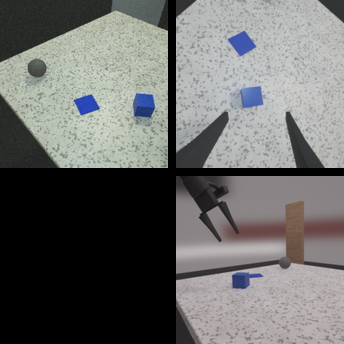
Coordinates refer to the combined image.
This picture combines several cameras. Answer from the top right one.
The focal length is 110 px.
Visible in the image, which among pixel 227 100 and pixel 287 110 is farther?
pixel 287 110

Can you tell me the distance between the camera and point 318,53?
1.406ft

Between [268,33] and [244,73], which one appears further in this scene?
[268,33]

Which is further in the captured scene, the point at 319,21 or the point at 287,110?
the point at 319,21

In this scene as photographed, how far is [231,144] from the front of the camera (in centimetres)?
29.7

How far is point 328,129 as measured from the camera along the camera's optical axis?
37.5 centimetres

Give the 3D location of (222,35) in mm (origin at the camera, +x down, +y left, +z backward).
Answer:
(-151, 116, -347)

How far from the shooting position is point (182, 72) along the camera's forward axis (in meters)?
0.303

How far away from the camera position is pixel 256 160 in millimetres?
304

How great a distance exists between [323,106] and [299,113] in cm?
10.4

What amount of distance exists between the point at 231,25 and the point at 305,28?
0.958ft

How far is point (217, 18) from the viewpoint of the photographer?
0.354 m

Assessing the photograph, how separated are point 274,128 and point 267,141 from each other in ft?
0.140

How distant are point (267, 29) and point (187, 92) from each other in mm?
320

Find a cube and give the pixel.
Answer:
(251, 96)

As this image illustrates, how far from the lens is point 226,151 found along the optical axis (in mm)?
292

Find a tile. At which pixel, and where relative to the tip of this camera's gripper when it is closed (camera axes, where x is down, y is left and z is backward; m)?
(242, 43), offset (-0.171, 0.052, -0.210)

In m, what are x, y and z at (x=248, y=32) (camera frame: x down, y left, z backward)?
(-0.173, 0.039, -0.370)

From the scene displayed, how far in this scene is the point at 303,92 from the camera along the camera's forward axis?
37.8cm
